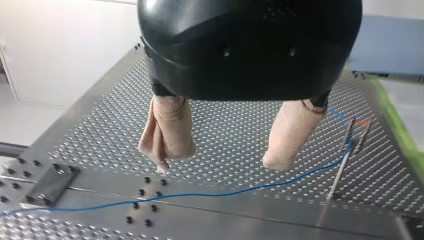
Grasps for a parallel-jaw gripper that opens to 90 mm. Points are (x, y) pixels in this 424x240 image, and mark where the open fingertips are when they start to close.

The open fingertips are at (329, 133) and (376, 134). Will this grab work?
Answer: Yes

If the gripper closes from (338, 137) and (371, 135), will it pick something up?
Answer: Yes

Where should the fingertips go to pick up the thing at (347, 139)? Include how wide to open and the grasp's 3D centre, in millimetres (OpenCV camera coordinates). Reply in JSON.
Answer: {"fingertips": [[332, 128], [380, 143]], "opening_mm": 72, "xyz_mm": [219, 10, 477]}

